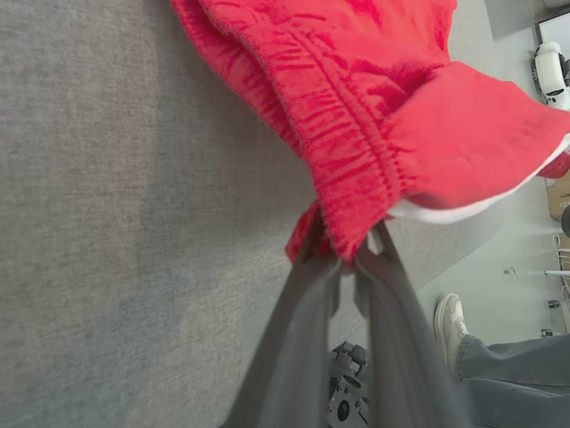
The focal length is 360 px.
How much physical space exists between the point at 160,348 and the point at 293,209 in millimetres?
83

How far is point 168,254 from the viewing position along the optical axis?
0.143 meters

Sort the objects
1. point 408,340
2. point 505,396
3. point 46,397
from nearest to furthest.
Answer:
point 408,340 < point 46,397 < point 505,396

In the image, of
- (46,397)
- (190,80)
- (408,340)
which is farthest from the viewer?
(190,80)

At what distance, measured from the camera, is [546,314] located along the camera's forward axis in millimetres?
2246

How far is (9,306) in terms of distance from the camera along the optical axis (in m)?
0.112

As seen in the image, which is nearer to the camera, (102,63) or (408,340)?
(408,340)

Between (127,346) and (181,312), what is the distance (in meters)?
0.021

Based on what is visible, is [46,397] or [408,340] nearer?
[408,340]

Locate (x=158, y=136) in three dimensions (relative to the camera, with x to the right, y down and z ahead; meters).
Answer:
(-0.045, -0.029, 0.138)

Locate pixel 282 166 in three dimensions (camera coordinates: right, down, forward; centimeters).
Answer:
(-0.1, -2.4, 17.9)

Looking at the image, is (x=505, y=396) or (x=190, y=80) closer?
(x=190, y=80)

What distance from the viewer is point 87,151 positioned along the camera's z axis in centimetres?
12.2

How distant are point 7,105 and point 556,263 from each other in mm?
3420

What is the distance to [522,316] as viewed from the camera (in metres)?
1.910

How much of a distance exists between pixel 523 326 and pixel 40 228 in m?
2.345

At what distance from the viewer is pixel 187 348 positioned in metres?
0.152

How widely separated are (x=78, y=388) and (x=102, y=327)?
0.020m

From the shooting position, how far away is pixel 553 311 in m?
2.345

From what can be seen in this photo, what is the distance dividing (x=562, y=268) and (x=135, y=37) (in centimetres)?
340.8

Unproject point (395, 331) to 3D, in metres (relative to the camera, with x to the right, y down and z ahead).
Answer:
(0.020, 0.022, 0.066)

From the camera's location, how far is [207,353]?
0.159m

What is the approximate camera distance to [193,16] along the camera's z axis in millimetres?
132
